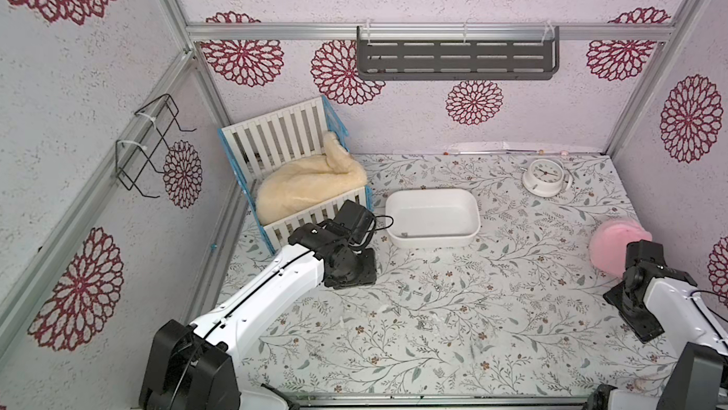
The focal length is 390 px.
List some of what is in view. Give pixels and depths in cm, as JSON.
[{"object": "white plastic storage box", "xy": [457, 212], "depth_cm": 107.9}, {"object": "beige plush cloth", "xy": [292, 186], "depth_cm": 103.5}, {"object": "white alarm clock", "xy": [544, 177], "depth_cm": 113.3}, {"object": "white slatted blue basket", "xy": [254, 147], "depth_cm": 107.5}]
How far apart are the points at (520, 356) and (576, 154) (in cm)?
69.2
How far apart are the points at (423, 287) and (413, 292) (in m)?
0.029
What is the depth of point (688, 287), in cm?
58.8
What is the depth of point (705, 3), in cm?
87.3
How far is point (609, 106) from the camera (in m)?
1.154
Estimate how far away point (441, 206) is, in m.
1.113
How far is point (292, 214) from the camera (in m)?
0.985
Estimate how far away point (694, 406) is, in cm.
42.3
